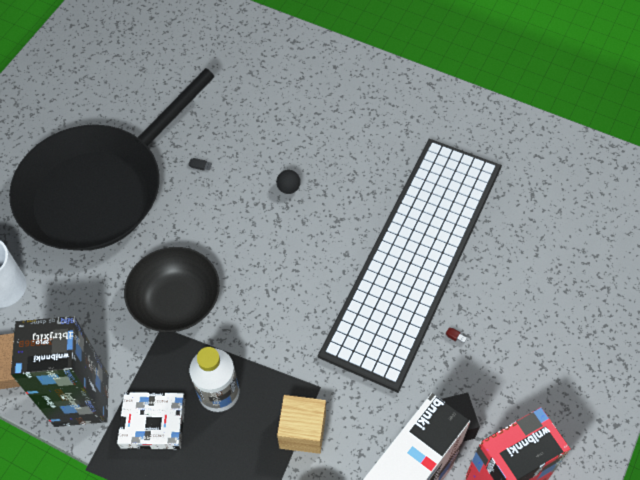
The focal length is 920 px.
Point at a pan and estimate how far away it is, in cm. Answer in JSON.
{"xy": [92, 181], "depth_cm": 152.3}
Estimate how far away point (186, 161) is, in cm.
154.5
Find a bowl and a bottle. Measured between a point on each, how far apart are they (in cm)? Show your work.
Bowl: pixel (171, 289), depth ≈ 141.9 cm
Bottle: pixel (214, 379), depth ≈ 123.9 cm
Difference across the image ≈ 14.2 cm
Depth difference = 141.9 − 123.9 = 18.0 cm
Straight-line distance = √(difference across the image² + depth difference²) = √(14.2² + 18.0²) = 22.9 cm
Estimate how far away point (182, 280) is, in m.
1.426
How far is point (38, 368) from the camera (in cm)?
114.3
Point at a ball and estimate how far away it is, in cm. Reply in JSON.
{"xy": [288, 181], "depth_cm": 147.8}
